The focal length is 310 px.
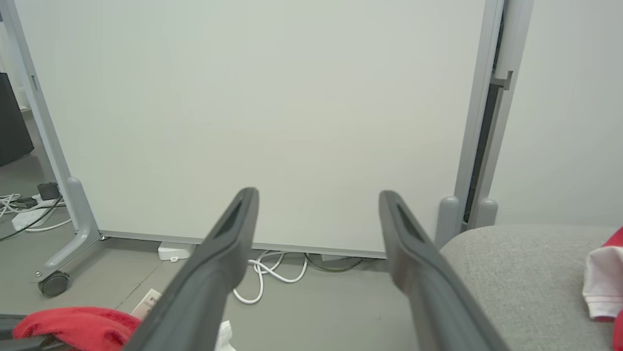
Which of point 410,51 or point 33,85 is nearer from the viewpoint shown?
point 410,51

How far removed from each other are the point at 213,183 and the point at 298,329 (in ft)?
1.267

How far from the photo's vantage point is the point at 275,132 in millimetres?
665

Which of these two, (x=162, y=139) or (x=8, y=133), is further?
(x=8, y=133)

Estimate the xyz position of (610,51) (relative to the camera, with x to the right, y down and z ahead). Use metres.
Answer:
(0.506, -0.210, 0.487)

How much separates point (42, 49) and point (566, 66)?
1.063m

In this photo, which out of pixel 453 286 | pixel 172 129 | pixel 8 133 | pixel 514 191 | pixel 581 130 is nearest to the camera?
pixel 453 286

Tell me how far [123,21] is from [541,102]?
2.702 ft

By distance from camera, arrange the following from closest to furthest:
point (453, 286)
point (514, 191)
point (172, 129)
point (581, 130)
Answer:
point (453, 286) → point (581, 130) → point (514, 191) → point (172, 129)

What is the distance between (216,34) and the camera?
0.605 metres

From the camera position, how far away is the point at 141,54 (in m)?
0.649

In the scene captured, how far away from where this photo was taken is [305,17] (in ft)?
1.850

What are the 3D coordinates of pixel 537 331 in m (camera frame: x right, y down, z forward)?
(0.178, 0.123, 0.227)

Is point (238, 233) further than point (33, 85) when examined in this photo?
No

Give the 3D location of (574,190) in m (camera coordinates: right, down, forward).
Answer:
(0.534, 0.030, 0.595)

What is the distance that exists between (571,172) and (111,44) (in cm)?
97.3

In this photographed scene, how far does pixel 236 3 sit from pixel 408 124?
0.398 meters

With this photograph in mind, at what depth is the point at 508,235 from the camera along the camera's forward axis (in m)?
0.350

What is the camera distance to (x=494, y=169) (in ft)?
2.003

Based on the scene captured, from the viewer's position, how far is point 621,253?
0.211 m

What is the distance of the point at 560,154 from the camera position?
573mm

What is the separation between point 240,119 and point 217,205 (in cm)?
23.6

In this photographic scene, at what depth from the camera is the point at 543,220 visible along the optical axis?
2.081 feet
